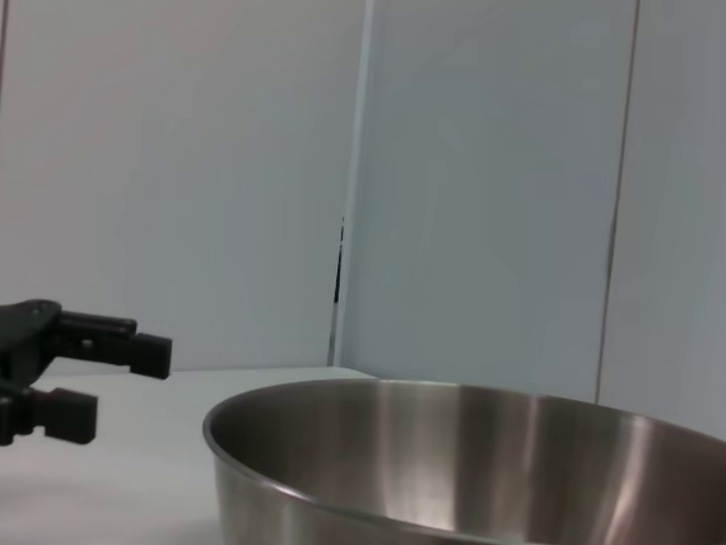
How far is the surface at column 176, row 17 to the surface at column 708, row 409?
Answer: 24.8 inches
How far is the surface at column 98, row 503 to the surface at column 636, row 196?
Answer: 19.4 inches
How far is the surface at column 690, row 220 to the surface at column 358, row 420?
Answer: 14.8 inches
